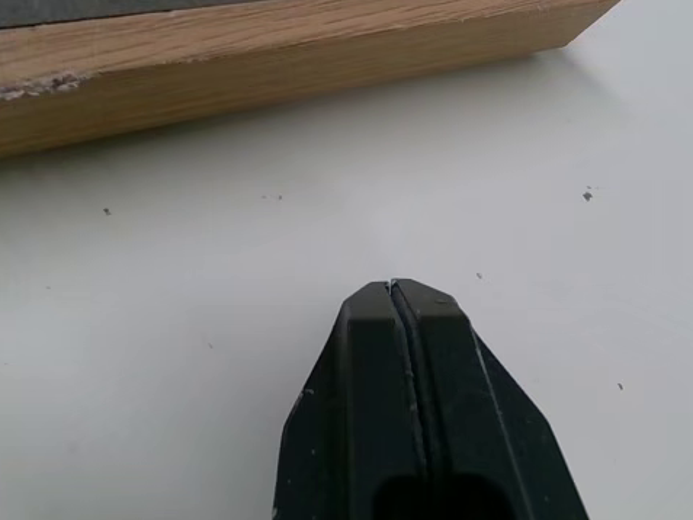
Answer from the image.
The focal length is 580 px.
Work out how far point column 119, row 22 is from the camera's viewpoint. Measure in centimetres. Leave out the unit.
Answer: 11
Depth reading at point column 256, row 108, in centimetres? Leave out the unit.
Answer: 12
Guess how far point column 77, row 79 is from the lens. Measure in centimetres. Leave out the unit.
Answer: 10
